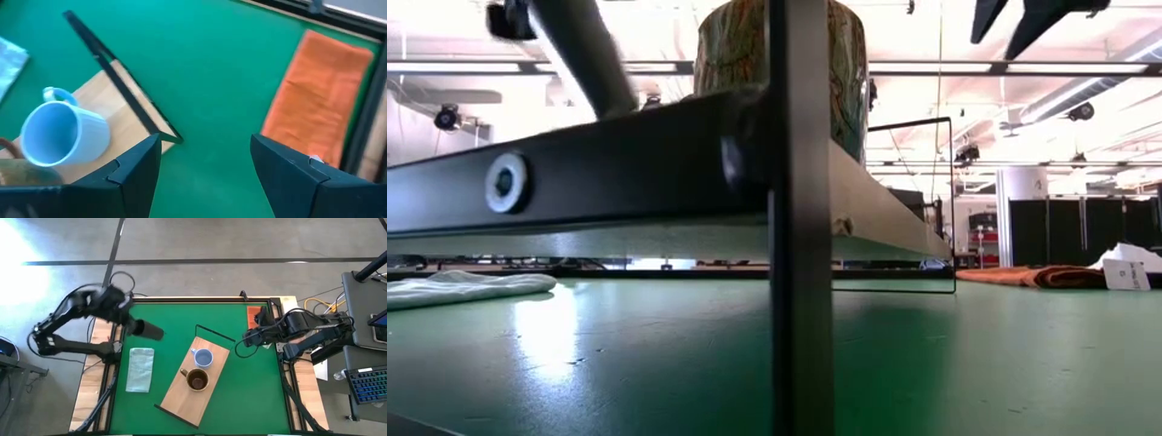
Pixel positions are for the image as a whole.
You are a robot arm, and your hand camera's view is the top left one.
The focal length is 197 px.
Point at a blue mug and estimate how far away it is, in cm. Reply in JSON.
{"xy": [60, 134], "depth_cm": 31.6}
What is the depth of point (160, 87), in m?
0.412
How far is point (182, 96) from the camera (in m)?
0.402
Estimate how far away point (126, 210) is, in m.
0.060
